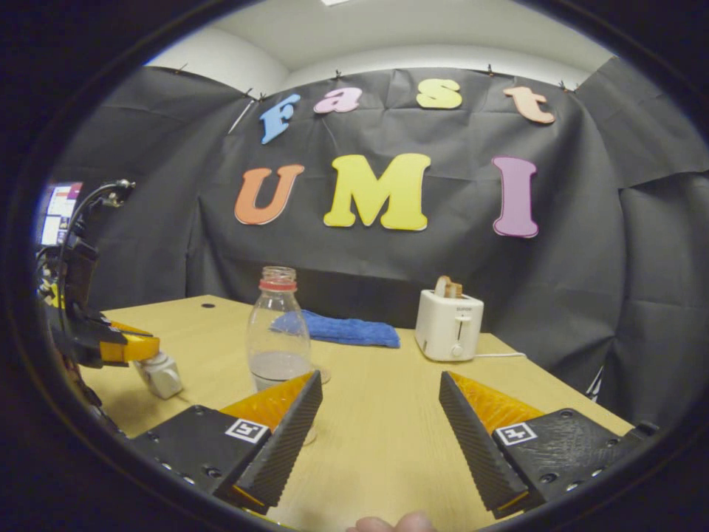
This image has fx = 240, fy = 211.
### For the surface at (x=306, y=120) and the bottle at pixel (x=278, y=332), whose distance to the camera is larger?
The surface at (x=306, y=120)

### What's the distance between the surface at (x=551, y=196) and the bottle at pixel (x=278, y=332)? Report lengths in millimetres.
838mm

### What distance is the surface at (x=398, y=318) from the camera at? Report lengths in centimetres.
76.0cm

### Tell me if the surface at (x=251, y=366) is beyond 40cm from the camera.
No

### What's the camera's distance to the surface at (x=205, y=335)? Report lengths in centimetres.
52.4cm

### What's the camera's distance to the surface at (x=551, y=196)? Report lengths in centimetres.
53.6cm

